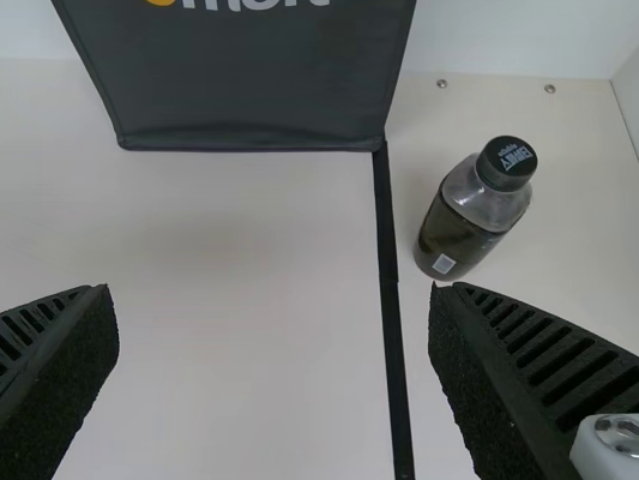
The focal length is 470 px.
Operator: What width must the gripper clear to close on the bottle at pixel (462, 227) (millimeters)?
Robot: Around 65 mm, I'd say.
